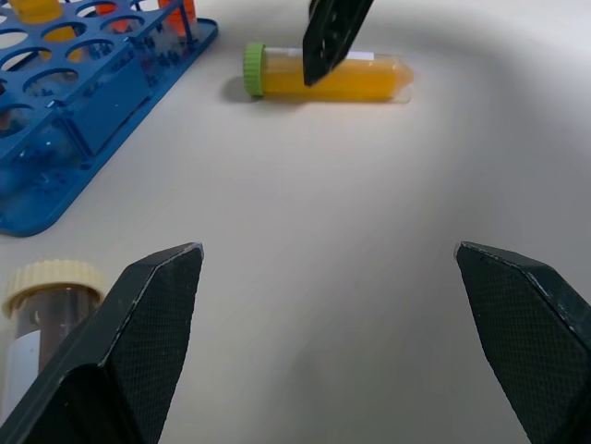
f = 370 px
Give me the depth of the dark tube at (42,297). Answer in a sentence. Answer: Its depth is about 5.4 inches.
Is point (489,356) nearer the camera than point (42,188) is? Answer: Yes
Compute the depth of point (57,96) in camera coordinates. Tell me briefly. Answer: About 7.5 inches from the camera.
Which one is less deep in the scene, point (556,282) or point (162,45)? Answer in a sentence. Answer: It's point (556,282).
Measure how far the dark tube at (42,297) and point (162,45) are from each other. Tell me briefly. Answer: Roughly 7.9 inches.
